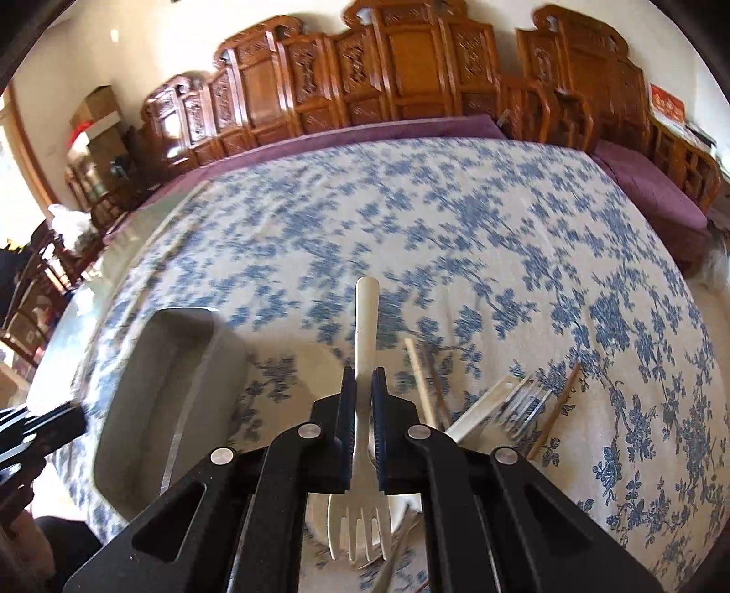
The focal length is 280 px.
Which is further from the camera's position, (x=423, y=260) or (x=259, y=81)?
(x=259, y=81)

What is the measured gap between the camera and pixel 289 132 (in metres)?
1.10

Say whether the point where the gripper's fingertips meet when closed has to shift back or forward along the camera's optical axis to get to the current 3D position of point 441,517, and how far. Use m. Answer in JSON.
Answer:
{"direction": "back", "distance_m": 0.082}

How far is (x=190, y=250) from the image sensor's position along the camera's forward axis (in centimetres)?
41.1

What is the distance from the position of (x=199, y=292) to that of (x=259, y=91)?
1.23 metres

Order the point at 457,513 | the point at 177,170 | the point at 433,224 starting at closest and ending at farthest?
the point at 457,513, the point at 433,224, the point at 177,170

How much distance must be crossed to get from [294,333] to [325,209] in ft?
0.69

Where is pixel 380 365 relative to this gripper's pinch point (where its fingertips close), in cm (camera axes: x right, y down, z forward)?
(1.3, 1.0, 9.1)

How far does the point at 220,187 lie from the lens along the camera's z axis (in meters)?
0.57

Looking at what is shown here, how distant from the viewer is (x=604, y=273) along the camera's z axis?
0.737ft

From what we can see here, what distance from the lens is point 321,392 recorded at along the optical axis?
0.21m

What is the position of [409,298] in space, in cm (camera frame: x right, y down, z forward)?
(4.3, -0.9, 25.8)

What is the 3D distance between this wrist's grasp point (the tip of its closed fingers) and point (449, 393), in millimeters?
95

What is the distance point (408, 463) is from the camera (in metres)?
0.07

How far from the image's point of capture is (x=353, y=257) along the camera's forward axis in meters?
0.31

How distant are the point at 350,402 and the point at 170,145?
1.93m

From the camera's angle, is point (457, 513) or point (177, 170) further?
point (177, 170)

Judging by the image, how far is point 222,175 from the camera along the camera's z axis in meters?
0.63

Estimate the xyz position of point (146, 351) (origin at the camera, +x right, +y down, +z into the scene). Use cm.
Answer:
(-23.2, 4.7, 23.2)

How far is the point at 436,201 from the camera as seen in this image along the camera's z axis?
34.8 cm

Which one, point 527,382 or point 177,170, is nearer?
point 527,382

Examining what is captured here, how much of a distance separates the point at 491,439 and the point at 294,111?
137.6 cm

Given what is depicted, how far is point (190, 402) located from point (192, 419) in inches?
0.52

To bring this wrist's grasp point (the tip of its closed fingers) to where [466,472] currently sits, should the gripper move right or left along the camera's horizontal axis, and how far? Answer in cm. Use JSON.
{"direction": "right", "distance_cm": 2.5}

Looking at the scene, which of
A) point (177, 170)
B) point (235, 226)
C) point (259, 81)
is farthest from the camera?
point (177, 170)

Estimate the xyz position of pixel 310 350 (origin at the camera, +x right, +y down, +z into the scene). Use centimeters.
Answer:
(-4.6, 3.7, 24.0)

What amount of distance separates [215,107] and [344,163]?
1213 mm
